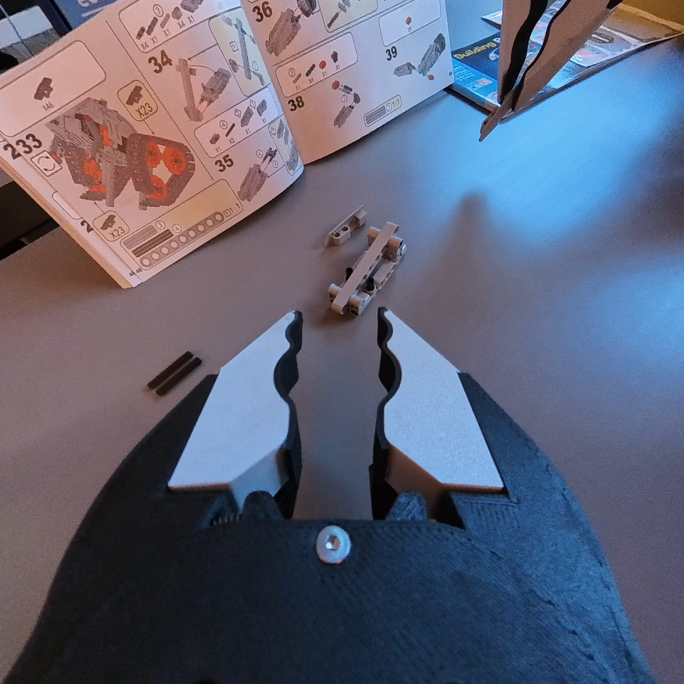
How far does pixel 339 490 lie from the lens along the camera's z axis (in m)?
0.150

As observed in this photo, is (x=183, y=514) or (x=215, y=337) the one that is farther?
(x=215, y=337)

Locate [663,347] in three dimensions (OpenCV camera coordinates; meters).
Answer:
(0.179, 0.003, 0.164)

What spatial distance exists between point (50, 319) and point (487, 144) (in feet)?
1.243

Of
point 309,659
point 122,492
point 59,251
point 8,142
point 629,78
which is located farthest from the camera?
point 629,78

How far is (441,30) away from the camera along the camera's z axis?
26.6cm

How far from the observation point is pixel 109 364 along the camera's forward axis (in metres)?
0.197

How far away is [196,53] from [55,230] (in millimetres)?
203

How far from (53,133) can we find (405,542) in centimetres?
28.0

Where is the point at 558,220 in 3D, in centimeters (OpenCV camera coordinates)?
(15.6, -8.8, 21.0)

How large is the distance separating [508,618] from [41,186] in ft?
0.973

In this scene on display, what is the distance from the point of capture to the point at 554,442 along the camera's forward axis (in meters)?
0.149

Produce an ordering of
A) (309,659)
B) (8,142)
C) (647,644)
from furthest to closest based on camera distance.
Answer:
(8,142) → (647,644) → (309,659)

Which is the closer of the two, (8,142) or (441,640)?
(441,640)

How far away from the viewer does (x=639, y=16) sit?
316mm

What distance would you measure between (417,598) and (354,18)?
0.341 m

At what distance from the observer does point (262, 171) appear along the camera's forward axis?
226mm

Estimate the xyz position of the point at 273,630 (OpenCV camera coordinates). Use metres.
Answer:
(-0.010, 0.040, 0.042)

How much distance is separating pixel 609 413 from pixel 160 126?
12.42 inches

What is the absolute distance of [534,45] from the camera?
311mm

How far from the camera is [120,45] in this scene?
16.9 centimetres

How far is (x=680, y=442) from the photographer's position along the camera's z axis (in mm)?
143
